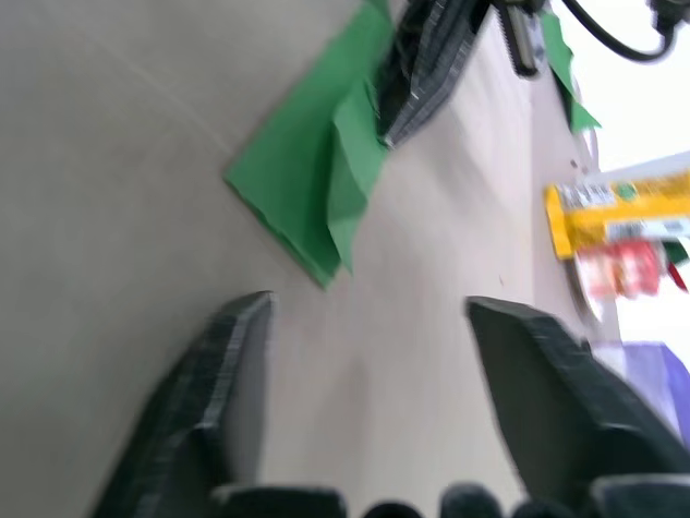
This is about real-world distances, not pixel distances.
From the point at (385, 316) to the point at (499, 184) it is 15.7 centimetres.
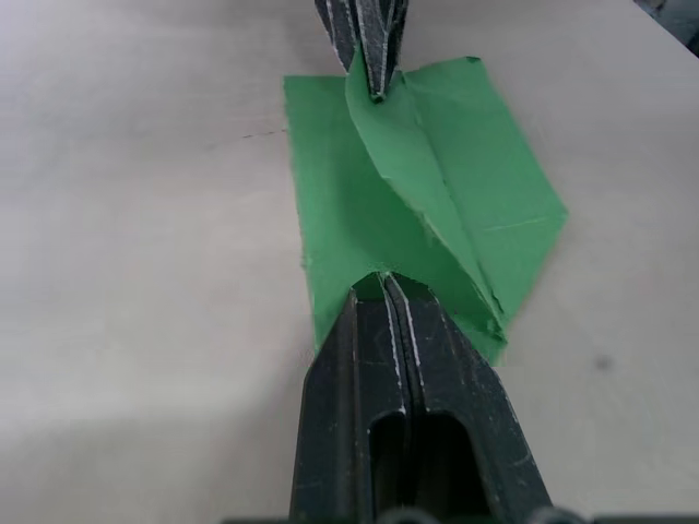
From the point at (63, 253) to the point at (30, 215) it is 1.6 centimetres.
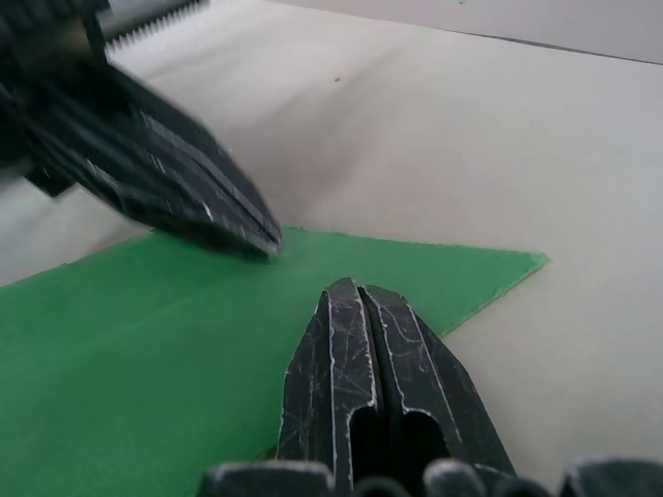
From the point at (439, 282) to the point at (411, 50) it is 13.9 centimetres.
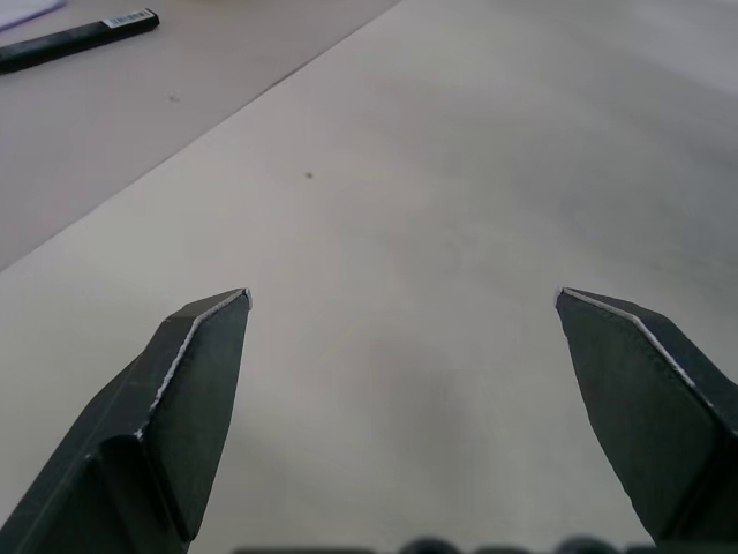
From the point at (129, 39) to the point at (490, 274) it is 27.6 centimetres.
